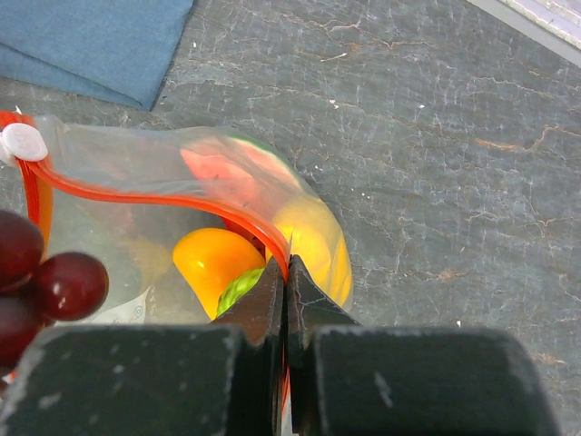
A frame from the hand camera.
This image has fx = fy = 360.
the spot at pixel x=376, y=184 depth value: 40.1 cm
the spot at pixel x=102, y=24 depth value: 35.5 cm
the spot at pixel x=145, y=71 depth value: 35.6 cm
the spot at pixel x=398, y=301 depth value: 39.3 cm
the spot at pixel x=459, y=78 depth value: 43.2 cm
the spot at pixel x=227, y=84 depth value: 38.1 cm
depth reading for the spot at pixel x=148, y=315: 34.4 cm
